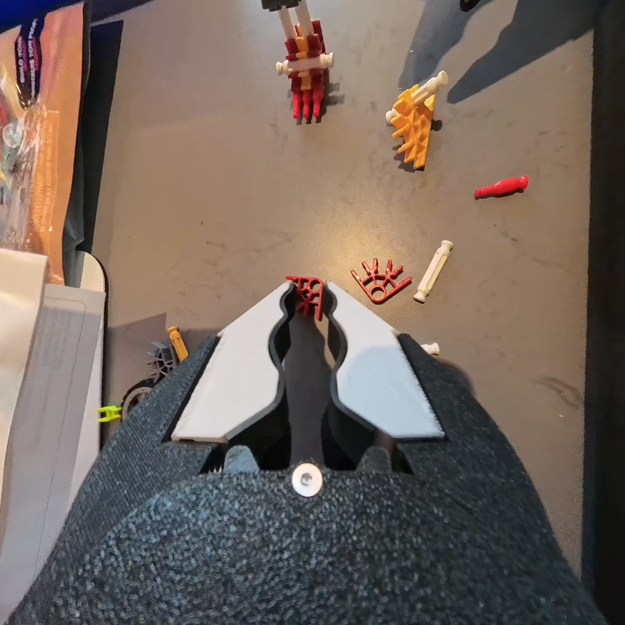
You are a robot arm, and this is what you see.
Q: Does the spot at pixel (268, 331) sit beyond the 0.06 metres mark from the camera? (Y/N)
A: Y
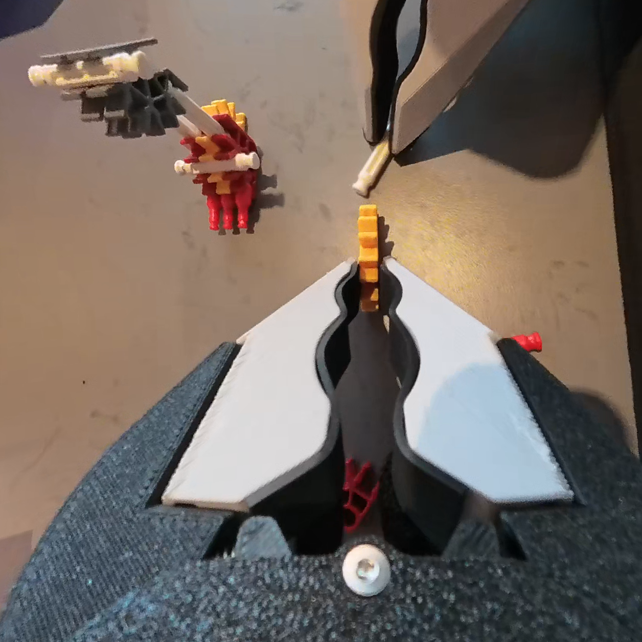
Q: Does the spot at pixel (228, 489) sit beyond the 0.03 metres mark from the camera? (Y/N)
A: Y
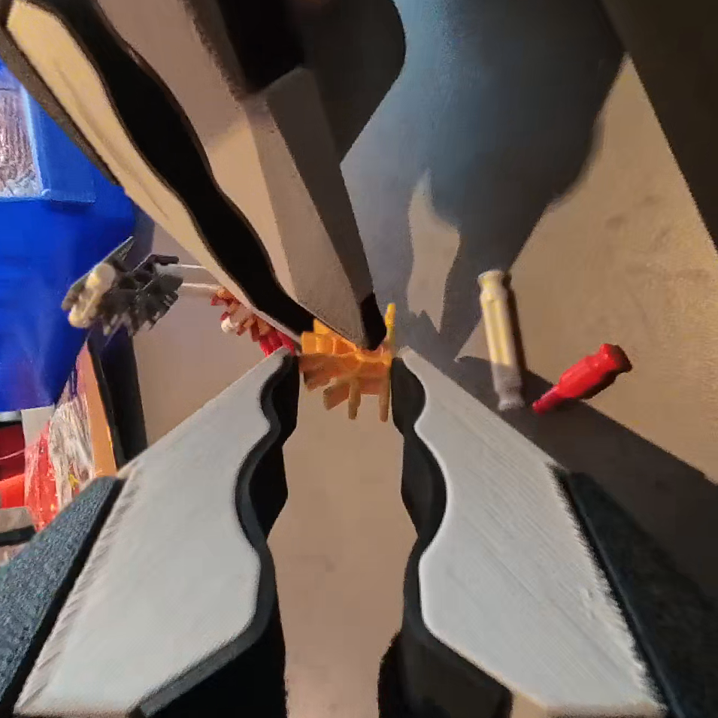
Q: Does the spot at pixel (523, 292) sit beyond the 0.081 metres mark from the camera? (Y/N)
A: Y
